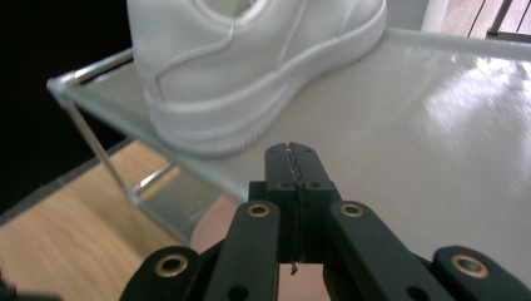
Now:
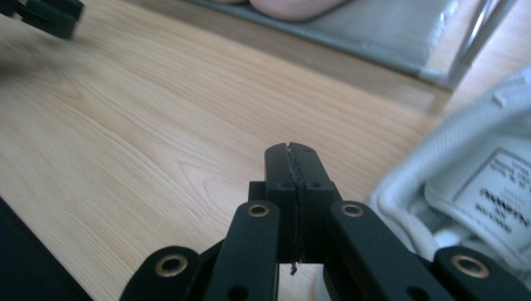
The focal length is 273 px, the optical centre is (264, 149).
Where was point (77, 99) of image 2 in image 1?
out of view
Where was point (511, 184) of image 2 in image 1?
out of view
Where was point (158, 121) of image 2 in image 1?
out of view
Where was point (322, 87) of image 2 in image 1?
out of view
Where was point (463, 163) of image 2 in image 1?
out of view
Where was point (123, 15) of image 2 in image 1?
[117, 271]
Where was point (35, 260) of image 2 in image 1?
out of view
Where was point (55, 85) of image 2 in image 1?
out of view
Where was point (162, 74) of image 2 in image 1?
out of view
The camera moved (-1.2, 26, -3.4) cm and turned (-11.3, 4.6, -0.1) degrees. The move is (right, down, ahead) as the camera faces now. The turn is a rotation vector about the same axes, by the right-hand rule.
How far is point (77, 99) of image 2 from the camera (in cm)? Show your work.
Same point in image 1: out of view, so can't triangulate
Depth ≈ 26.9 cm
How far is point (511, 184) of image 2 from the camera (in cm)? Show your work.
Same point in image 1: out of view, so can't triangulate
Depth ≈ 13.0 cm
